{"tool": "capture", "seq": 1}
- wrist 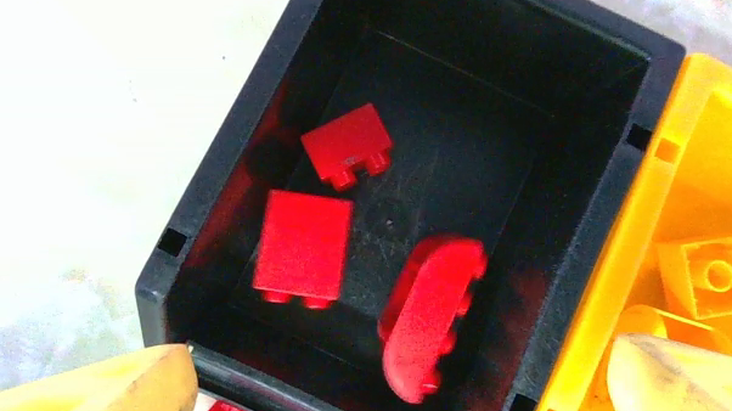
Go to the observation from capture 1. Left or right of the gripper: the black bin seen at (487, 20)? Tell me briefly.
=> Going by the photo, right.
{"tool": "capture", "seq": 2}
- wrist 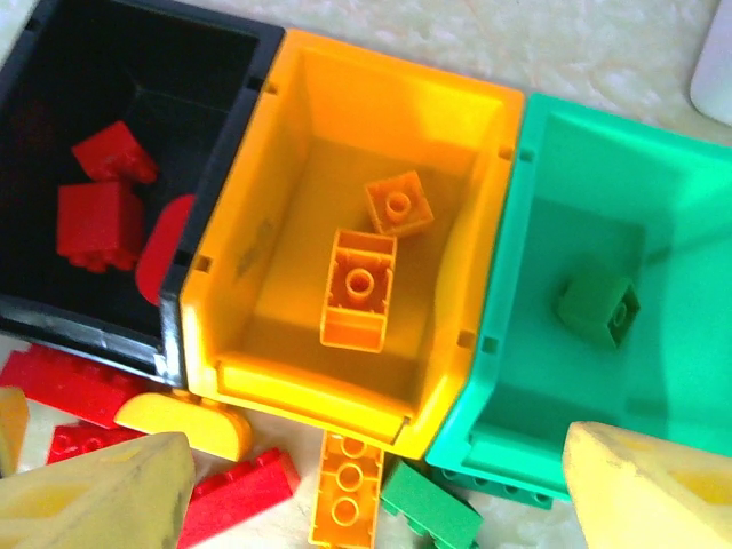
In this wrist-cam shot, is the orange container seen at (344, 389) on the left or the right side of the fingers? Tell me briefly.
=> Left, judging by the image.
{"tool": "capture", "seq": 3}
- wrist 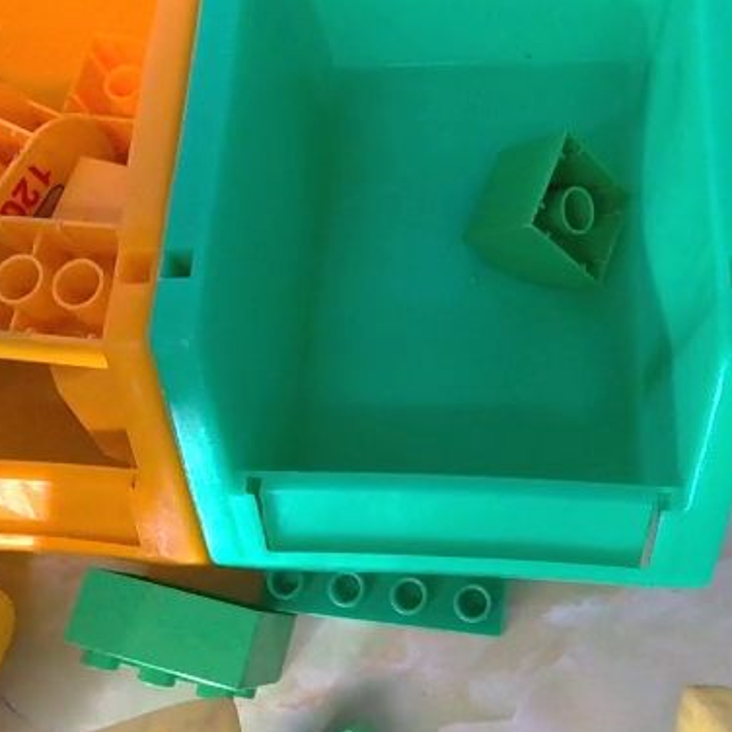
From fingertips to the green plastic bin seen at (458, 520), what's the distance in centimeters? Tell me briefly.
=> 8.3 centimetres, roughly.
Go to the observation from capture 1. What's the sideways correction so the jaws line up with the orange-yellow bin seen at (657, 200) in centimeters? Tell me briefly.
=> About 8.0 centimetres right.
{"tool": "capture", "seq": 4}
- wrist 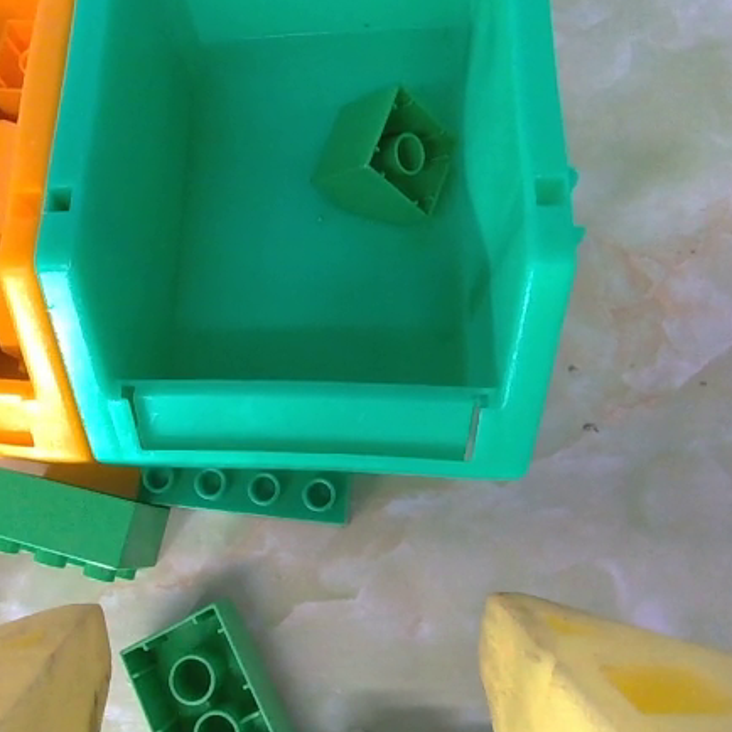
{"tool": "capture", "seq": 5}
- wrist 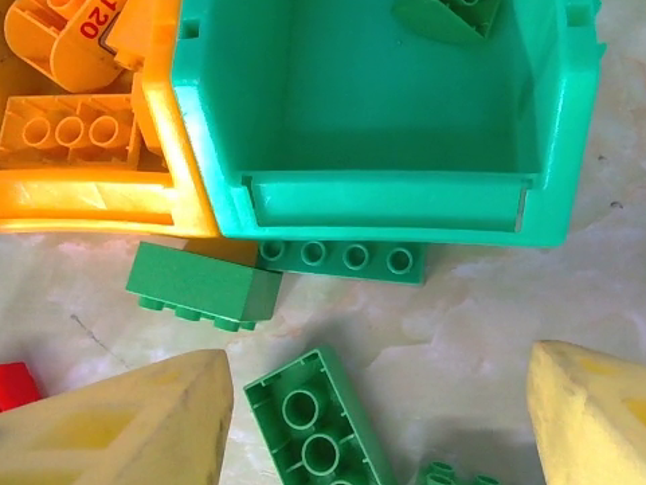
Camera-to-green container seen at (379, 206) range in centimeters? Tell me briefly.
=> It's roughly 17.5 centimetres from the lens.
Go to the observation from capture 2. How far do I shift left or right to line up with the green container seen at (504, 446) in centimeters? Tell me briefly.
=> Roughly 6.1 centimetres right for the green container seen at (504, 446).
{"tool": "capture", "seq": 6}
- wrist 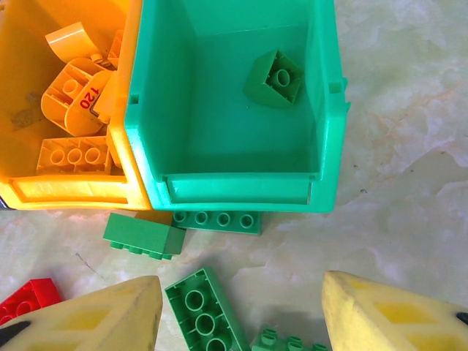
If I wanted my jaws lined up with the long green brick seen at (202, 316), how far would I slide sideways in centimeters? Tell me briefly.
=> About 2.3 centimetres left.
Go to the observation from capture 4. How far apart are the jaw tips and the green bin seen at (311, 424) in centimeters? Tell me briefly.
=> It measures 8.4 centimetres.
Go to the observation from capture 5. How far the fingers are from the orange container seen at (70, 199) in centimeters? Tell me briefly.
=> 15.4 centimetres, roughly.
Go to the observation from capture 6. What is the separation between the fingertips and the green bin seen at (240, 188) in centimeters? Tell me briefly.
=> Something like 9.0 centimetres.
